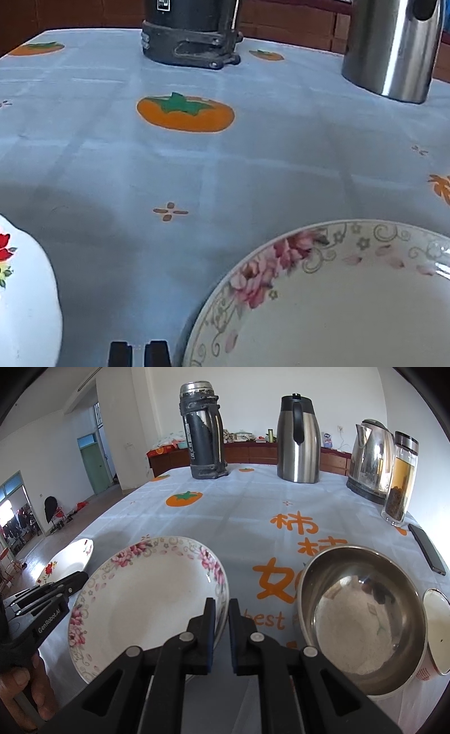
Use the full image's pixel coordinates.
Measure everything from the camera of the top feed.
larger camera distance the table @ (73, 159) or the steel carafe @ (399, 3): The steel carafe.
less depth (the spot at pixel (195, 263) vs the spot at pixel (422, 21)): The spot at pixel (195, 263).
the spot at pixel (56, 346) distance to camera: 12.1 cm.
farther from camera (the spot at pixel (424, 237) vs the spot at pixel (370, 58)): The spot at pixel (370, 58).
the spot at pixel (328, 36) vs the spot at pixel (215, 319) closest: The spot at pixel (215, 319).
